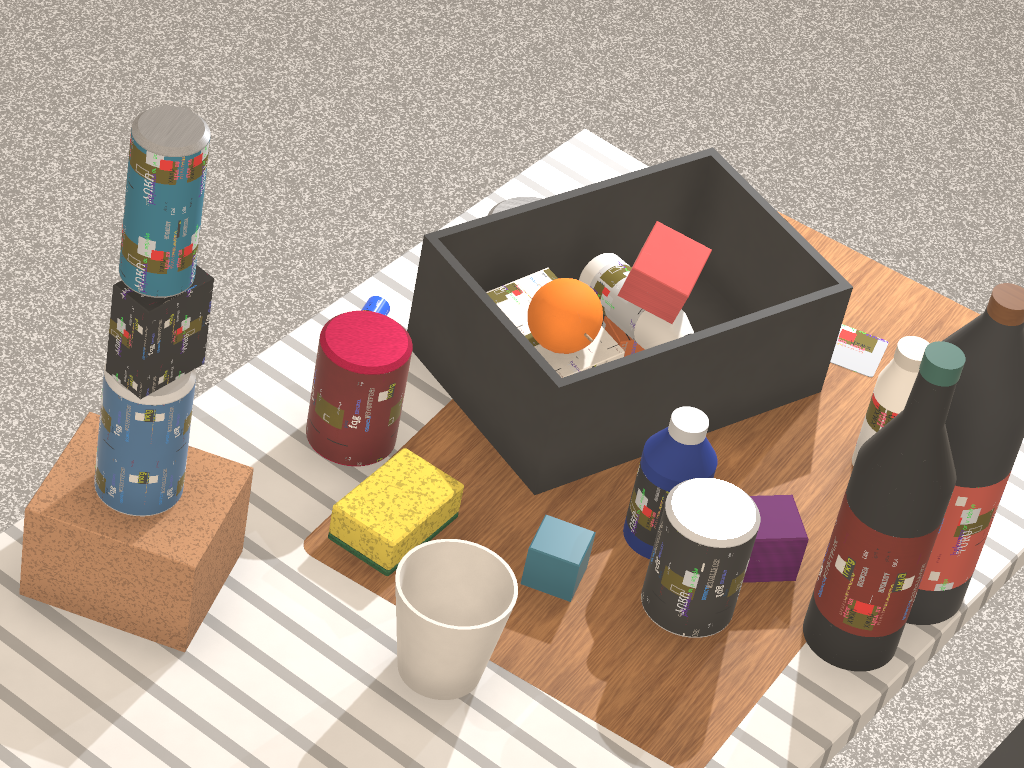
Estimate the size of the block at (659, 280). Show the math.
Real span ≈ 7.0 cm
Opposite edges: (645, 309), (684, 235)
Span in pixels = √((684 - 645)² + (309 - 235)²) = 84 px
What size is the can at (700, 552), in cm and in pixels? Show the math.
Real span ≈ 12.7 cm
Opposite edges: (677, 634), (722, 480)
Span in pixels = √((722 - 677)² + (634 - 480)²) = 160 px
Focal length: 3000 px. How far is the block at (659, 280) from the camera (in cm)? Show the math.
Depth = focal length · real span / span in pixels = 3000 · 7.0 / 84 = 250.0 cm
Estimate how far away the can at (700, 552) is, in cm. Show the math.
Depth = focal length · real span / span in pixels = 3000 · 12.7 / 160 = 238.1 cm
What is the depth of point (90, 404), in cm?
375.4
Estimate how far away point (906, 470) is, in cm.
221.0
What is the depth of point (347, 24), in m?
4.426
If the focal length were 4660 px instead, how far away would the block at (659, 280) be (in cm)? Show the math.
Depth = focal length · real span / span in pixels = 4660 · 7.0 / 84 = 388.3 cm
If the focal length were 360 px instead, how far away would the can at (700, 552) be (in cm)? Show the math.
Depth = focal length · real span / span in pixels = 360 · 12.7 / 160 = 28.6 cm
